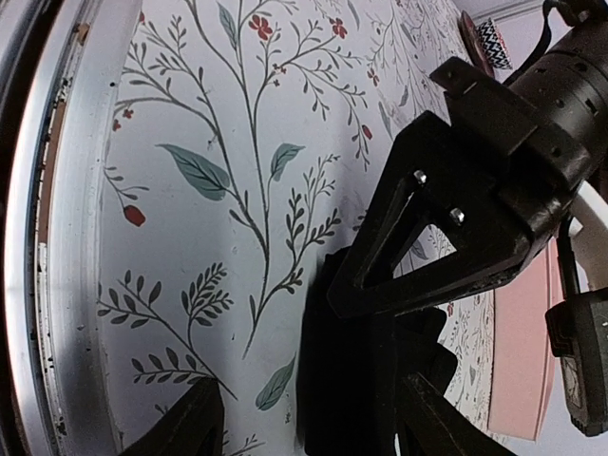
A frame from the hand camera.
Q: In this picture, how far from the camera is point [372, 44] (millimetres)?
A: 232 mm
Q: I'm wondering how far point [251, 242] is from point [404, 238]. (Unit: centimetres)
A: 7.1 cm
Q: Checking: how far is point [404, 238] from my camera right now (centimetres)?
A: 14.9 cm
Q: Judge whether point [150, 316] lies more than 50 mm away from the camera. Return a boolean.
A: true
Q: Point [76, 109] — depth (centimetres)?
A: 9.1 cm
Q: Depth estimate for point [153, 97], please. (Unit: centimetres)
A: 11.0 cm
